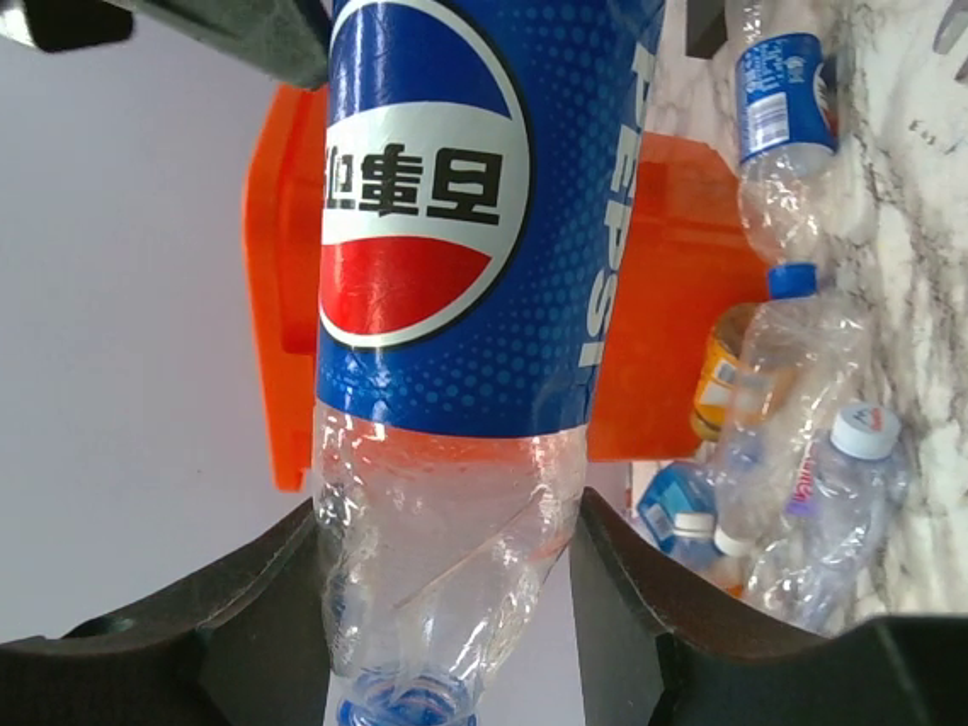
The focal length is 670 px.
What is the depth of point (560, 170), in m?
0.103
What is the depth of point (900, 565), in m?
0.373
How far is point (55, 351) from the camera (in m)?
0.720
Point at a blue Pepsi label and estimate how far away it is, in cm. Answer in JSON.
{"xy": [485, 118], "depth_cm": 9.8}
